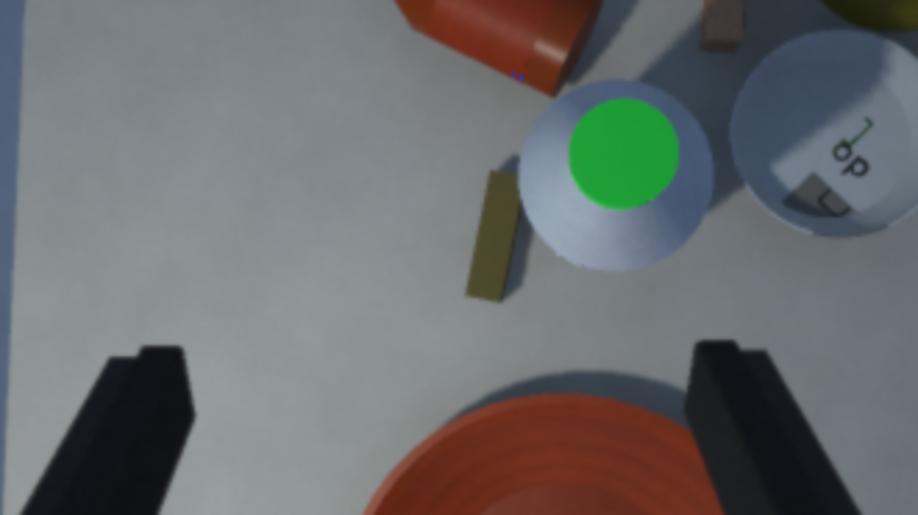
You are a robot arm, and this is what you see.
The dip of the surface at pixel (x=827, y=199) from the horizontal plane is 0°.
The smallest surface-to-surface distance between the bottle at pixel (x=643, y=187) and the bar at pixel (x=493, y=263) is 0.2 in.
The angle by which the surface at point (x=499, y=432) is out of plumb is 62°.
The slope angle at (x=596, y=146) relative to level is 0°.
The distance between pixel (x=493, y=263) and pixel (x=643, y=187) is 6.8 in.
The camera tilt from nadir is 8°.
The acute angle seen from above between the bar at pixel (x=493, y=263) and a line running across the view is 79°.
